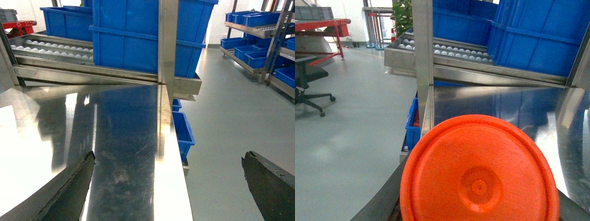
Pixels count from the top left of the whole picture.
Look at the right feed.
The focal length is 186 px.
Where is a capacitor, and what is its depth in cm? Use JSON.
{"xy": [480, 175], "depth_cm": 6.4}
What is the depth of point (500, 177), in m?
0.06
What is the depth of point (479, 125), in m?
0.07
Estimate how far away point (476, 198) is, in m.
0.06
